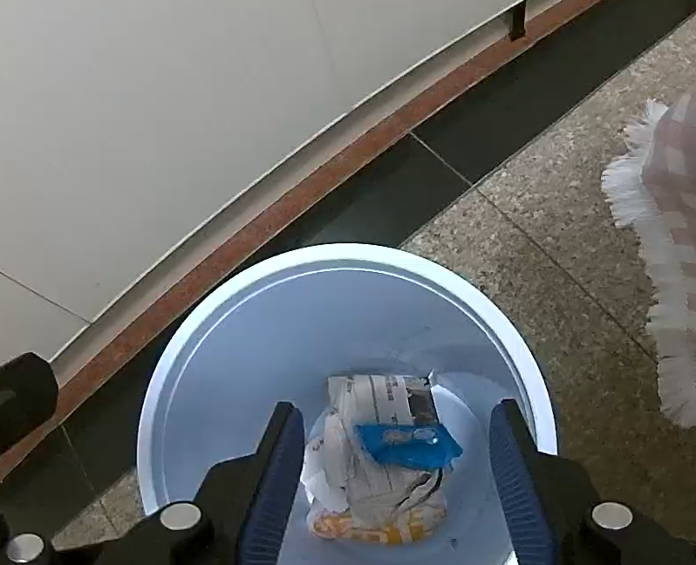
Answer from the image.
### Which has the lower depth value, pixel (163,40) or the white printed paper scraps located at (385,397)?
Pretty sure it's pixel (163,40).

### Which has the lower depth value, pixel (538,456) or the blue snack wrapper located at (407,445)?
Pretty sure it's pixel (538,456).

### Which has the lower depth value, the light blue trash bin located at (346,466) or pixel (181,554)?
Pretty sure it's pixel (181,554).

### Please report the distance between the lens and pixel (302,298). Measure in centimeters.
35.8 centimeters from the camera.

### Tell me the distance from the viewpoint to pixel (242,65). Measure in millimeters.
It's 455 millimeters away.

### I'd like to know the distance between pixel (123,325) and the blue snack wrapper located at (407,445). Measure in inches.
About 14.9 inches, straight-line.

